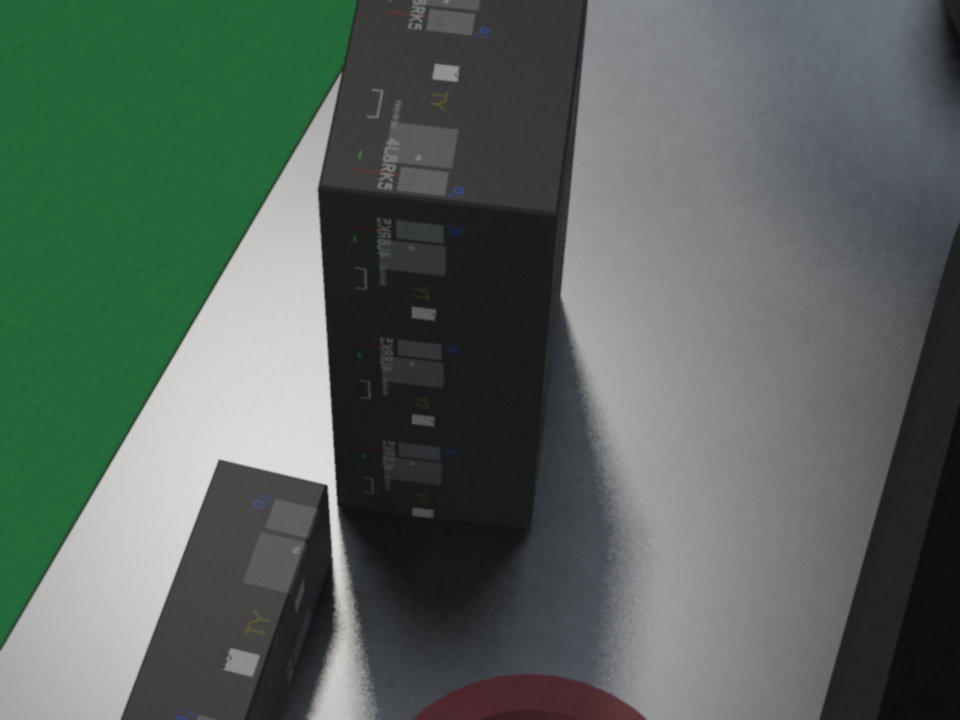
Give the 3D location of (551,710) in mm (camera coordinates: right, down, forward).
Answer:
(22, 106, 673)

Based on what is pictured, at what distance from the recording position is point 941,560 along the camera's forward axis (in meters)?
0.729

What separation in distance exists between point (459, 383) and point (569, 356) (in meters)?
0.114

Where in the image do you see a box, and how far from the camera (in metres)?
[447, 250], 0.611 metres

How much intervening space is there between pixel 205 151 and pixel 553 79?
1.429 m

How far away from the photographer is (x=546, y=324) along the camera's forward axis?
0.634 meters

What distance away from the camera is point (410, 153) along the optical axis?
60.2cm

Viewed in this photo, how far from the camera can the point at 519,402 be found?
0.670 m

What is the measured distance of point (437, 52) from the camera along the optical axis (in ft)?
2.040

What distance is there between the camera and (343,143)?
603 mm

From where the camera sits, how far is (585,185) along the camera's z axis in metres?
0.816

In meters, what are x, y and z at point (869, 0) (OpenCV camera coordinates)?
(0.153, -0.141, 0.870)

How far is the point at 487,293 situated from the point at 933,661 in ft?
0.660

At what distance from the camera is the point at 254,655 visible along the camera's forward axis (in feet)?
2.152

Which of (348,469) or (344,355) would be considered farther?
(348,469)

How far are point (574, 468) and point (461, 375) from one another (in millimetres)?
100

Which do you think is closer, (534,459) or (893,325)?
(534,459)

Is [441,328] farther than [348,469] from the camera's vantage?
No
